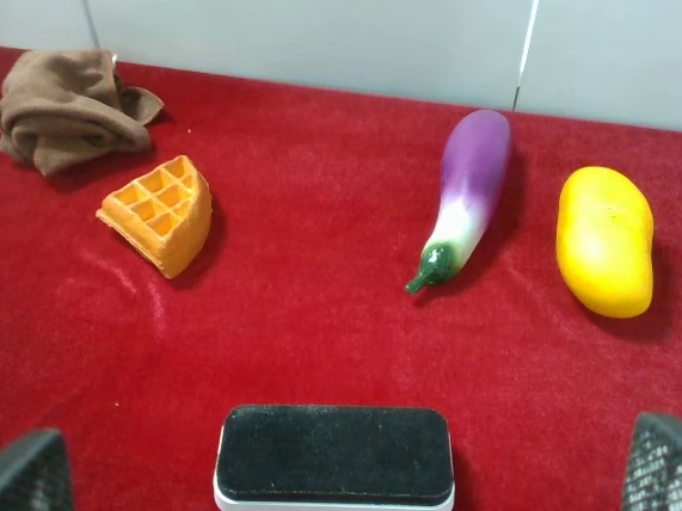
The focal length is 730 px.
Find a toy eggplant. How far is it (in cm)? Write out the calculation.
Location: (477, 149)
Edge pixels: (441, 199), (492, 213)
Size in the image = √((492 - 441)² + (213 - 199)²) = 53 px
Real size ≈ 3.7 cm
Distance = focal length · real size / size in the image = 730 · 3.7 / 53 = 51.0 cm
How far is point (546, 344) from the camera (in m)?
0.477
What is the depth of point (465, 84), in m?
0.685
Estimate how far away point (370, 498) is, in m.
0.377
